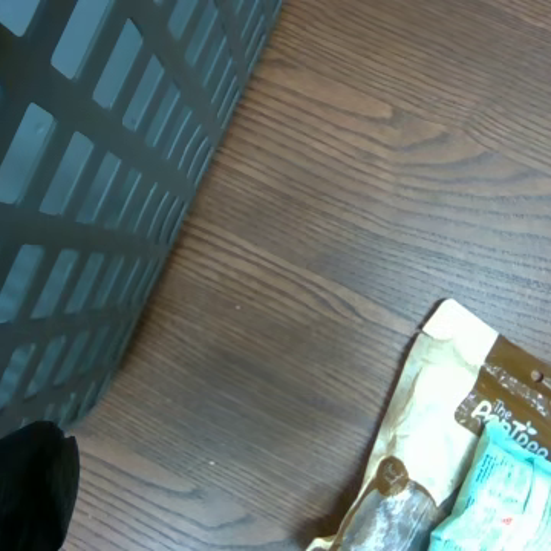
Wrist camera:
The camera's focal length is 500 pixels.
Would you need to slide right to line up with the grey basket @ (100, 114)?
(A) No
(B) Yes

A

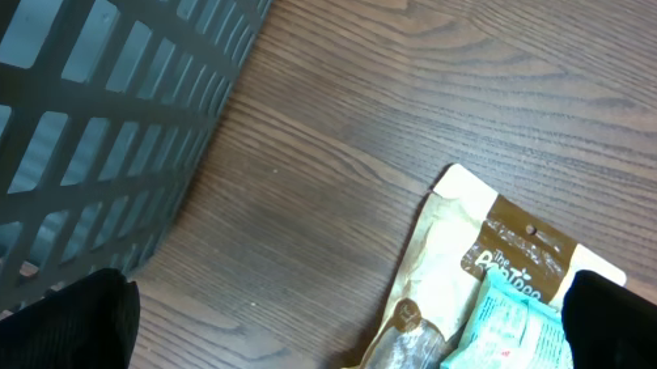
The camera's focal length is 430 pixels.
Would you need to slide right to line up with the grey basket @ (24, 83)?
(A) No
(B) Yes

A

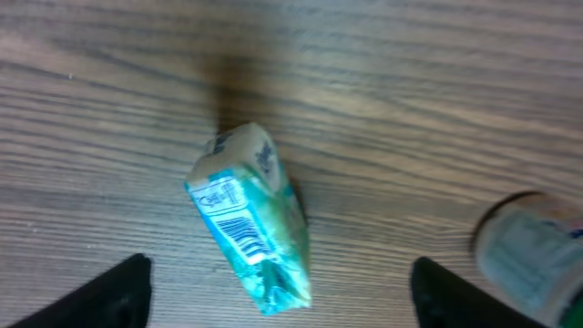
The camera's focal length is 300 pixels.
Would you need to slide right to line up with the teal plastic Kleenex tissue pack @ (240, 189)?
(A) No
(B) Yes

A

